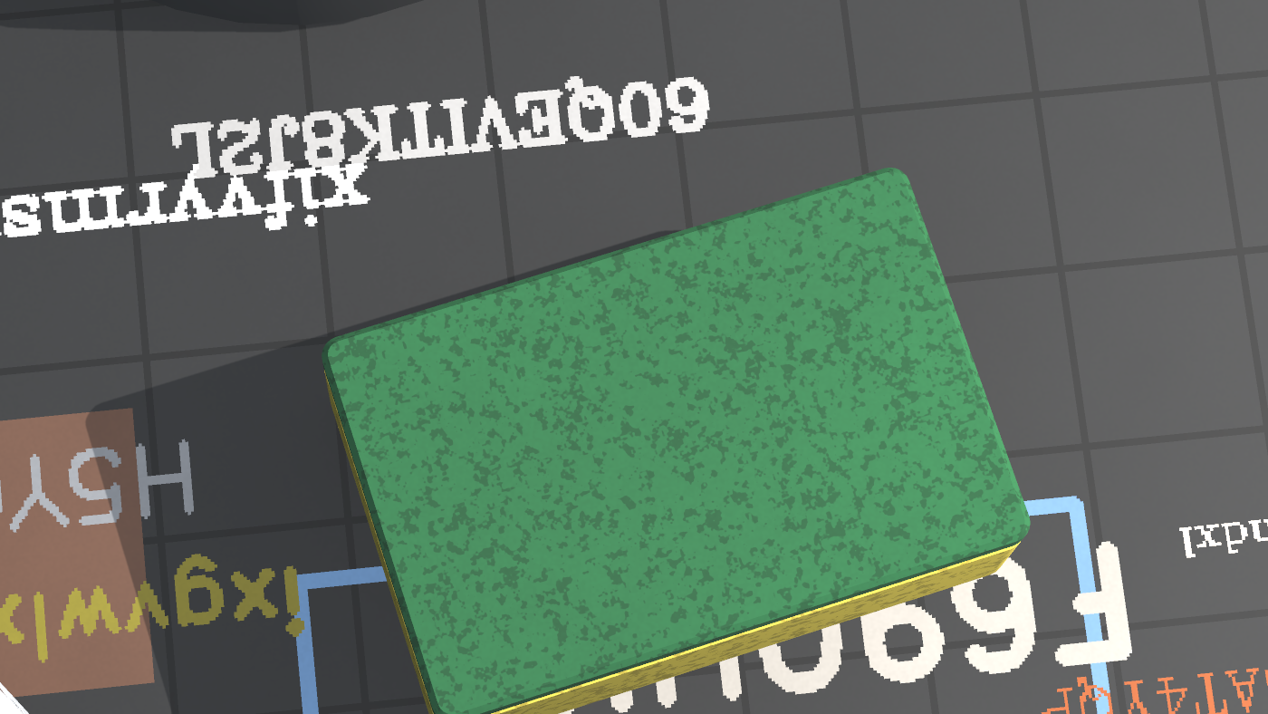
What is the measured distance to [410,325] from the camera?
567mm

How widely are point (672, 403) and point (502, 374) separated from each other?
0.089 feet

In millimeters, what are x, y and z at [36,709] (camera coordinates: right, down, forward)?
(-97, 57, 585)

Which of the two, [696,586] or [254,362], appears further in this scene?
[254,362]

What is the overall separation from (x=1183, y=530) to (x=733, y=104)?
0.105 m

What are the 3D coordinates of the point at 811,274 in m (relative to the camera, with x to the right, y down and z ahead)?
(0.028, -0.013, 0.572)

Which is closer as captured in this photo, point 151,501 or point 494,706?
point 494,706

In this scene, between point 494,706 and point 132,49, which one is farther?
point 132,49

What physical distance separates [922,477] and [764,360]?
0.102ft

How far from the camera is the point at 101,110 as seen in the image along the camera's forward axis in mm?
608

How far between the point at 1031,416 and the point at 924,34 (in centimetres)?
6.9

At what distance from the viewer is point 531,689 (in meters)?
0.555

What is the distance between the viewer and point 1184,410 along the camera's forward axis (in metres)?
0.604

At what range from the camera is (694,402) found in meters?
0.566

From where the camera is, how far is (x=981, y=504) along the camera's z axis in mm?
564

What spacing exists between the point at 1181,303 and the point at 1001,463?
2.37 inches

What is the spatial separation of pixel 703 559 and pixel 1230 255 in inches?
4.50

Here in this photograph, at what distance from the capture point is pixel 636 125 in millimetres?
612

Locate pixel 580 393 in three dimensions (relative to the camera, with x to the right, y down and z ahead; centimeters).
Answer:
(-0.8, 0.6, 56.6)

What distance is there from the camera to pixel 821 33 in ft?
2.023

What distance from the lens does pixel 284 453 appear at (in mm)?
596
